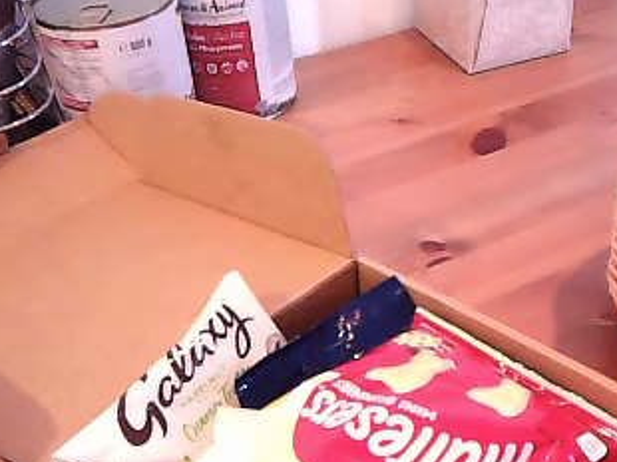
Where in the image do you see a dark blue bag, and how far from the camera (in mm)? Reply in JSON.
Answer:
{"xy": [321, 343], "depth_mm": 409}

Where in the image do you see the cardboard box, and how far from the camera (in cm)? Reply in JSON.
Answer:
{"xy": [94, 315], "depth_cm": 45.1}

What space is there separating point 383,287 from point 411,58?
0.411m

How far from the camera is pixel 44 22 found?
0.617 m

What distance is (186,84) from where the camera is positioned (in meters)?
0.674

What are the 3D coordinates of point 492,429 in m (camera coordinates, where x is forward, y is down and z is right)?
(0.342, 0.077, 0.072)

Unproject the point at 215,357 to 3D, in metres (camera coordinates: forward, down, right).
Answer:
(0.378, 0.053, -0.039)

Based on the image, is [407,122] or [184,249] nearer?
[184,249]

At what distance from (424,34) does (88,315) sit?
1.597ft

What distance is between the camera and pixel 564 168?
63.1 cm

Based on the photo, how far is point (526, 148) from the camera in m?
0.657

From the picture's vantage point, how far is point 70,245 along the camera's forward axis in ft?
1.669

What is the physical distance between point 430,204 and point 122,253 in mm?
217

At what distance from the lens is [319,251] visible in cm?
46.6

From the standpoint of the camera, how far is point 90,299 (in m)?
0.464

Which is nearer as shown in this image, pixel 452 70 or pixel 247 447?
pixel 247 447

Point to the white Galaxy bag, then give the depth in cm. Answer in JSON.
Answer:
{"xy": [182, 403], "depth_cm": 36.4}

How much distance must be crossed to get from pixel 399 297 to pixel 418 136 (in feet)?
0.910

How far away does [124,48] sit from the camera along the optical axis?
61.6cm
